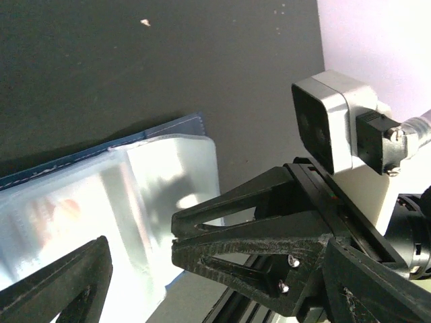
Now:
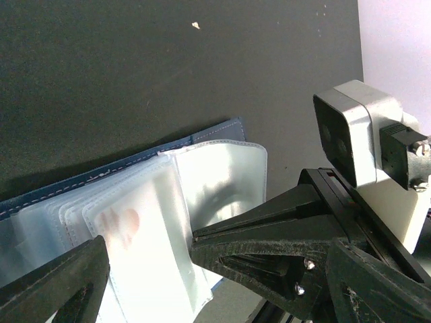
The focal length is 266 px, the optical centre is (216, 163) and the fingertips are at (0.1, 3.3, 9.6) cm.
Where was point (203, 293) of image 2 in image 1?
[158, 291]
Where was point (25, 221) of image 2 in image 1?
out of view
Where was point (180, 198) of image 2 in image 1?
[132, 191]
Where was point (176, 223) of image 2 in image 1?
[129, 215]
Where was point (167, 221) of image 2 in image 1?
[117, 213]
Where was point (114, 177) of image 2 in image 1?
[59, 172]
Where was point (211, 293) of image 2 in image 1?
[165, 290]
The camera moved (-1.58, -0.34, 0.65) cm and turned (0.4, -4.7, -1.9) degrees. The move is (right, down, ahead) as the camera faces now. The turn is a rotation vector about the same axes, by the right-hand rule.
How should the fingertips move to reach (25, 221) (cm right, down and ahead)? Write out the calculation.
In image 1: out of view, so can't triangulate
Depth ≈ 9.0 cm
Right of the camera = (x - centre x) · depth / focal length = (25 - 216) · 9.0 / 266 = -6.5 cm
Down from the camera = (y - centre y) · depth / focal length = (221 - 163) · 9.0 / 266 = 2.0 cm
Offset = (right, down, depth) - fingertips = (-6.5, 2.0, 9.0) - (0.1, 3.3, 9.6) = (-6.6, -1.3, -0.6) cm
Is that point where the fingertips would close? no
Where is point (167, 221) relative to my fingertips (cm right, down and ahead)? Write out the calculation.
In image 1: (117, 213)
Lens distortion: small
Corrected for the turn = (117, 213) rotated by (-0.4, 4.7, 1.9) degrees = (139, 211)
Parallax in x = 139 - 167 = -28 px
Pixels from centre = 139 - 216 = -77 px
Depth = (focal length · move right - pixels from centre · move ahead) / parallax = (266 · (-1.58) - (-77) · 0.65) / (-28) = (-420.28 - (-50.05)) / (-28) = -370.23 / (-28) = 13.2 cm
Right of the camera = (x - centre x) · depth / focal length = (167 - 216) · 13.2 / 266 = -2.4 cm
Down from the camera = (y - centre y) · depth / focal length = (221 - 163) · 13.2 / 266 = 2.9 cm
Offset = (right, down, depth) - fingertips = (-2.4, 2.9, 13.2) - (0.1, 3.3, 9.6) = (-2.5, -0.4, 3.6) cm
Is that point where the fingertips would close? no
